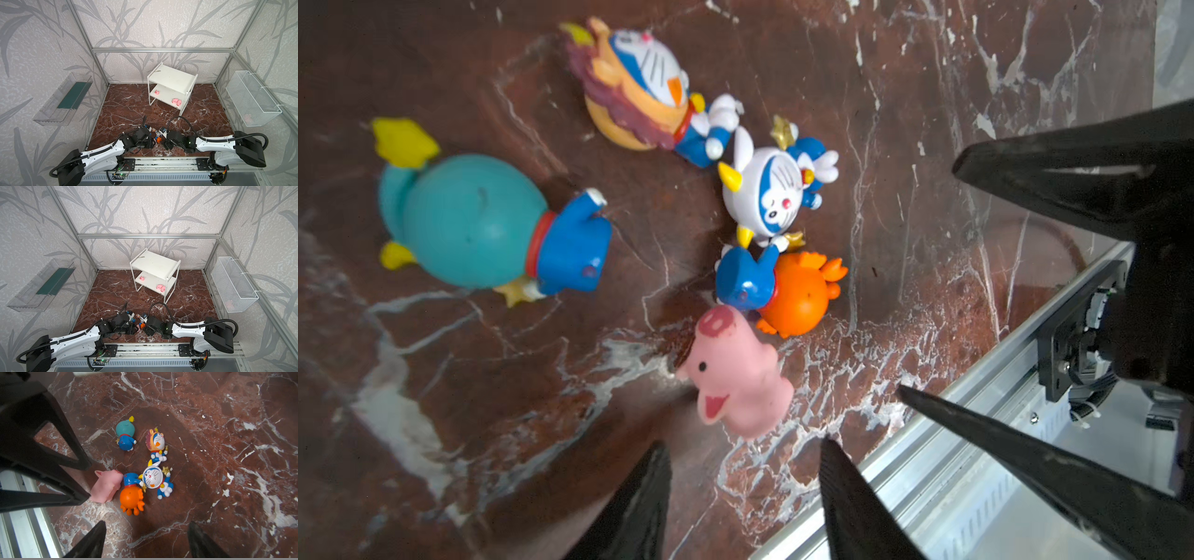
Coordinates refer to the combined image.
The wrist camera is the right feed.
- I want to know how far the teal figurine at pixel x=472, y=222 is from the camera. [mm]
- 69 mm
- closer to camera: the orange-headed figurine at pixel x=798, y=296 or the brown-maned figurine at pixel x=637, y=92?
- the brown-maned figurine
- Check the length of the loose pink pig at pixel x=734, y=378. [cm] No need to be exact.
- 4 cm
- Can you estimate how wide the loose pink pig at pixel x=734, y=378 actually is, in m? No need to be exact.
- 0.03 m
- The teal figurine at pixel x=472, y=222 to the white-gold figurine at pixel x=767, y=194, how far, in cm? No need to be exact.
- 8 cm
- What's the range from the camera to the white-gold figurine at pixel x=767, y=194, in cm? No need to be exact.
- 10 cm
